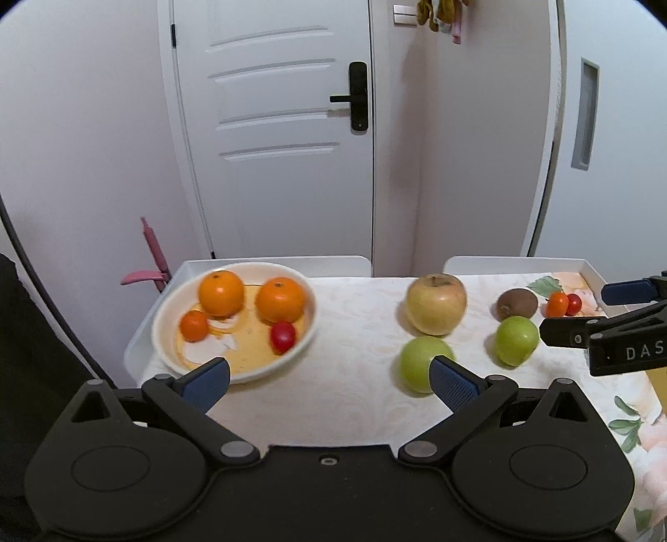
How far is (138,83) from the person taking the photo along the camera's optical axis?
0.775 meters

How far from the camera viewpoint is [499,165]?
20.93 inches

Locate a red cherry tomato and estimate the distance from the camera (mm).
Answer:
(283, 337), 320 mm

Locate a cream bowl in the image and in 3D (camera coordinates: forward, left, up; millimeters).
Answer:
(167, 334), at (336, 195, -54)

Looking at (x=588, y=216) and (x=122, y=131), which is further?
(x=122, y=131)

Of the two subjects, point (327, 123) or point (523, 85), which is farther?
point (327, 123)

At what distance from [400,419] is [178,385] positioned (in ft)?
0.731

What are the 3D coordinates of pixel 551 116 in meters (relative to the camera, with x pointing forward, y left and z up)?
(0.333, -0.345, 0.269)

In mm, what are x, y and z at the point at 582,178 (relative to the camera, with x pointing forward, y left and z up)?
(387, -448, 196)

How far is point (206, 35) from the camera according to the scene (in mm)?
839

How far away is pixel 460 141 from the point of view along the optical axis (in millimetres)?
719

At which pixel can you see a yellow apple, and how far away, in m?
(436, 303), 0.317 m

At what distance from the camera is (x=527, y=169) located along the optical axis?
0.432 m

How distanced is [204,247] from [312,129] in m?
0.761

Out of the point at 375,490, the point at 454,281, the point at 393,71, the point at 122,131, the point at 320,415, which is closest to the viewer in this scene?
the point at 375,490

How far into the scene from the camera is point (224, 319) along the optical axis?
377mm

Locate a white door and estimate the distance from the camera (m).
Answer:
[275,125], 1.091 m

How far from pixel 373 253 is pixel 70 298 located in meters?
1.229

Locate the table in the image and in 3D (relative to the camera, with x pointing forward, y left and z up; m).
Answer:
(354, 400), at (0.286, -0.024, -0.108)

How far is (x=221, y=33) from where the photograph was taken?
0.843m

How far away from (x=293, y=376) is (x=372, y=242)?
3.776ft

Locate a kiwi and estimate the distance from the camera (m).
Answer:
(516,304), 0.337 m

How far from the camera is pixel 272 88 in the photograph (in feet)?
3.277
